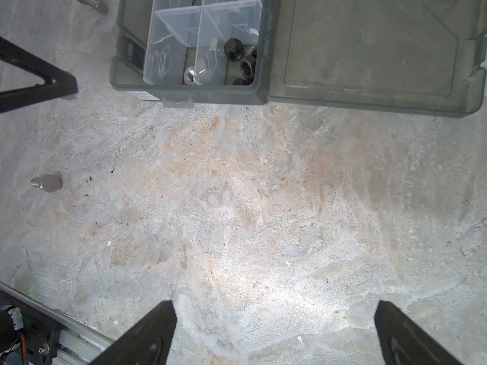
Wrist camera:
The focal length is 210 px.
Q: How big is the gap between the gripper tips and the dark nut at (234, 46)? Tell me briefly.
A: Close to 26.5 cm.
Q: The lid: how do the jaws need to move on all three axes to get there? Tell me briefly.
A: 13.0 cm to the right, 11.3 cm up and 19.2 cm forward.
